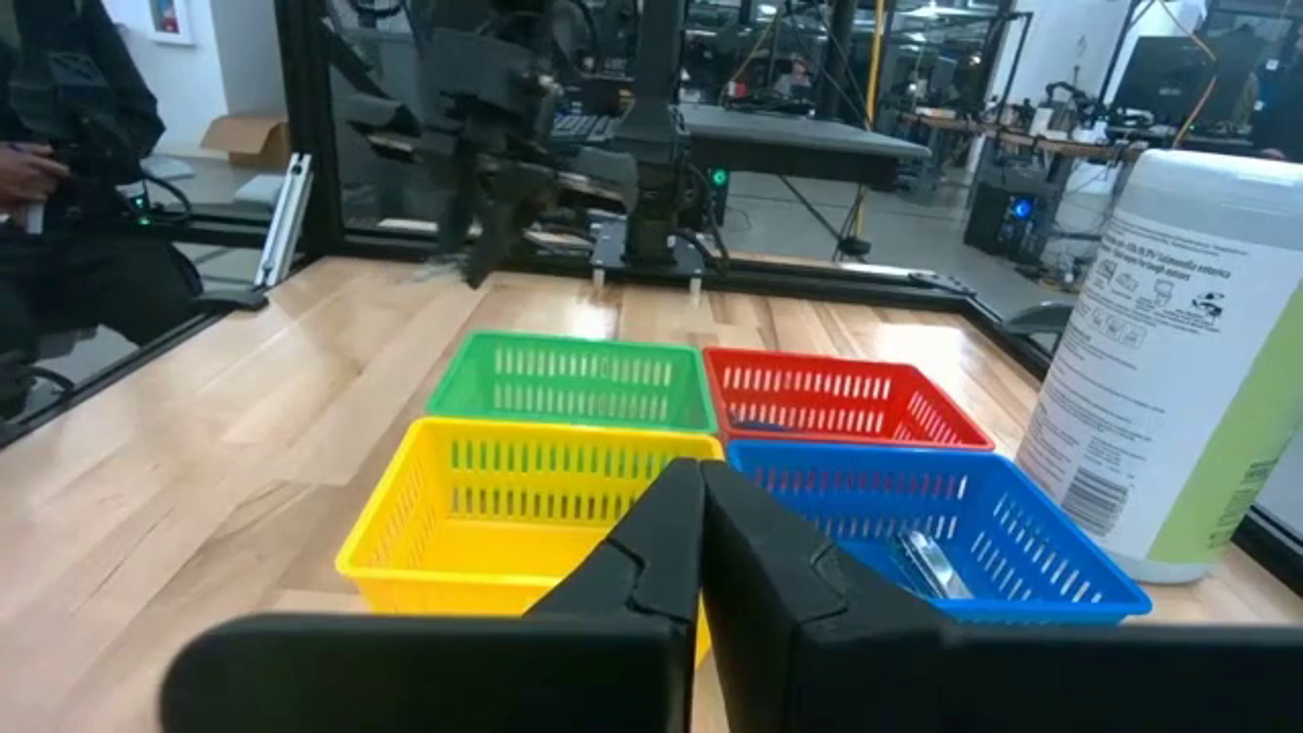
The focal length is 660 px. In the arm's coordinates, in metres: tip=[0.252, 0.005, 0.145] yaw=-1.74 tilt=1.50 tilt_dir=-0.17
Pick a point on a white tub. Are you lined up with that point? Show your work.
White tub: pixel (1179, 357)
Spot straight below the gripper: below the image
Gap right in the image ≈ 0.244 m
Gap up in the image ≈ 0.193 m
Image right, in the arm's axes = (cos(yaw), sin(yaw)) = (cos(-1.74), sin(-1.74)) = (-0.168, -0.986)
Image up, in the arm's axes = (-sin(yaw), cos(yaw)) = (0.986, -0.168)
Move = gap right × image right + gap up × image up = 0.244 × (-0.168, -0.986) + 0.193 × (0.986, -0.168) = (0.149, -0.273) m
Goal = tip + move = (0.252, 0.005) + (0.149, -0.273) = (0.401, -0.268) m
Distance to move = √(0.149² + (-0.273)²) = 0.311 m
Lined up (within 0.02 m)? 0.311 ≥ 0.02, so no
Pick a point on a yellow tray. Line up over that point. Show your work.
Yellow tray: pixel (489, 516)
Spot straight below the gripper: below the image
Gap right in the image ≈ -0.079 m
Gap up in the image ≈ 0.189 m
Image right, in the arm's axes = (cos(yaw), sin(yaw)) = (cos(-1.74), sin(-1.74)) = (-0.168, -0.986)
Image up, in the arm's axes = (-sin(yaw), cos(yaw)) = (0.986, -0.168)
Move = gap right × image right + gap up × image up = -0.079 × (-0.168, -0.986) + 0.189 × (0.986, -0.168) = (0.200, 0.046) m
Goal = tip + move = (0.252, 0.005) + (0.200, 0.046) = (0.452, 0.051) m
Distance to move = √(0.200² + 0.046²) = 0.205 m
Lined up already (within 0.02 m)? 0.205 ≥ 0.02, so no
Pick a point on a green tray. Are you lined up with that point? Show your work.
Green tray: pixel (581, 381)
Spot straight below the gripper: below the image
Gap right in the image ≈ -0.043 m
Gap up in the image ≈ 0.307 m
Image right, in the arm's axes = (cos(yaw), sin(yaw)) = (cos(-1.74), sin(-1.74)) = (-0.168, -0.986)
Image up, in the arm's axes = (-sin(yaw), cos(yaw)) = (0.986, -0.168)
Move = gap right × image right + gap up × image up = -0.043 × (-0.168, -0.986) + 0.307 × (0.986, -0.168) = (0.310, -0.009) m
Goal = tip + move = (0.252, 0.005) + (0.310, -0.009) = (0.562, -0.004) m
Distance to move = √(0.310² + (-0.009)²) = 0.310 m
Lined up (within 0.02 m)? 0.310 ≥ 0.02, so no
